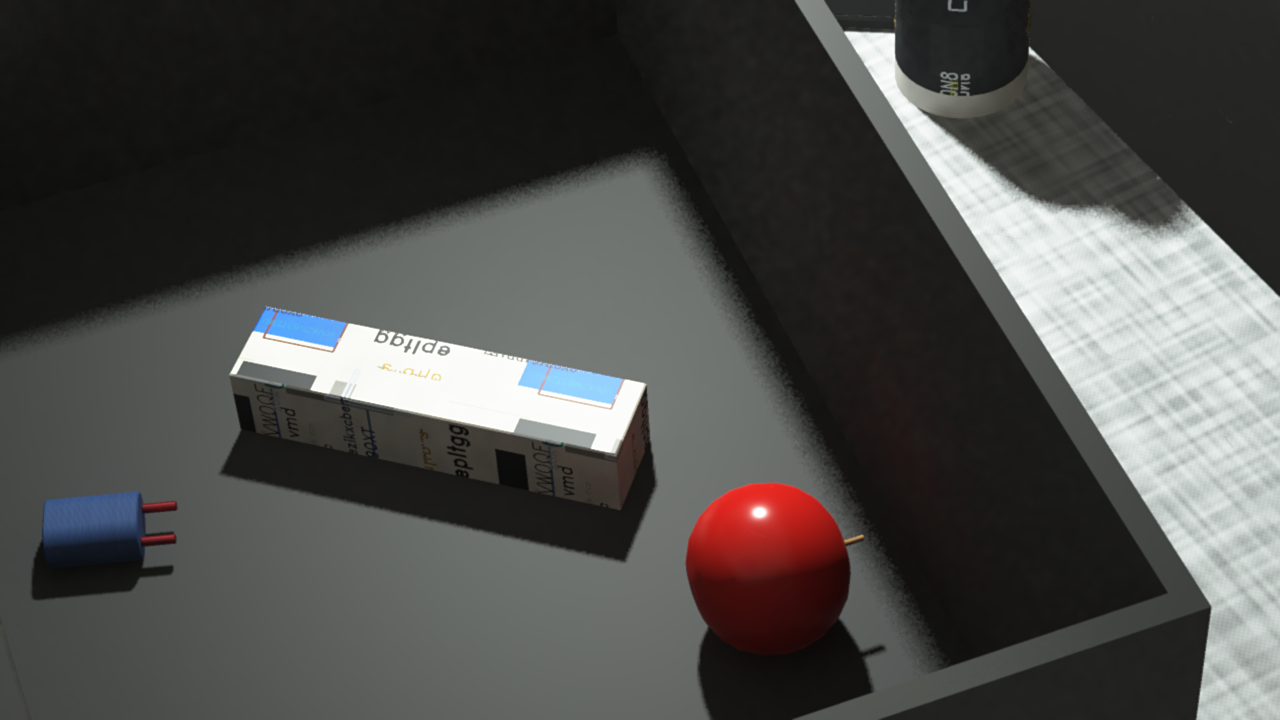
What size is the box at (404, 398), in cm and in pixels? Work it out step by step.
Real span ≈ 18.8 cm
Opposite edges: (236, 363), (645, 449)
Span in the image = √((645 − 236)² + (449 − 363)²) = 418 px
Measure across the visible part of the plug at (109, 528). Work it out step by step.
Real span ≈ 3.0 cm
Opposite edges: (106, 494), (113, 562)
Span in the image = √((113 − 106)² + (562 − 494)²) = 68 px
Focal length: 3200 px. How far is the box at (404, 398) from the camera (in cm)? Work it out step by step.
Depth = focal length × real span / span in the image = 3200 × 18.8 / 418 = 143.9 cm
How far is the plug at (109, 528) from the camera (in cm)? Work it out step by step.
Depth = focal length × real span / span in the image = 3200 × 3.0 / 68 = 141.2 cm
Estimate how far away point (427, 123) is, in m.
1.591
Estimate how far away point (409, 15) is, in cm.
157.0
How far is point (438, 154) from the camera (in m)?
1.575
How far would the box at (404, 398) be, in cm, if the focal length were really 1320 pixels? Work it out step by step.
Depth = focal length × real span / span in the image = 1320 × 18.8 / 418 = 59.4 cm
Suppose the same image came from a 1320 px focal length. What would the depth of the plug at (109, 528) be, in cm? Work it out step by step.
Depth = focal length × real span / span in the image = 1320 × 3.0 / 68 = 58.2 cm
